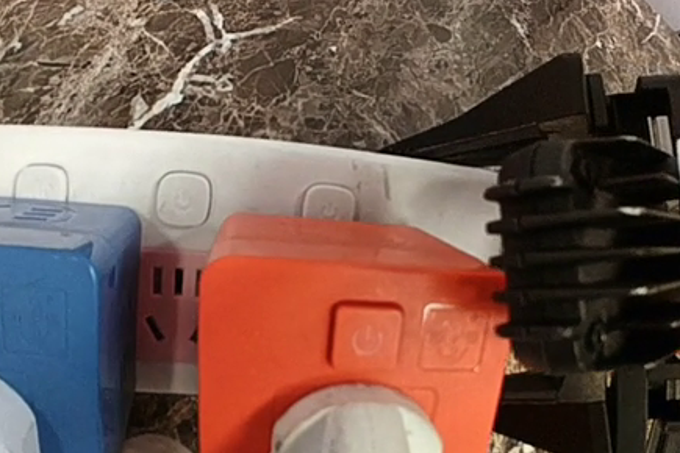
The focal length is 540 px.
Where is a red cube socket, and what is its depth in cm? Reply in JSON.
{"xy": [311, 305], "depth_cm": 9.1}
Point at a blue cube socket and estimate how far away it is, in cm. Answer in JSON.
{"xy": [19, 289], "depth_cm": 8.2}
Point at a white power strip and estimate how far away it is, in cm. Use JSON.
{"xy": [183, 180], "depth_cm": 13.7}
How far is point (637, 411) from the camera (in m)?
0.134
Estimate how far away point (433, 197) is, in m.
0.156
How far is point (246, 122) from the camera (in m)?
0.234
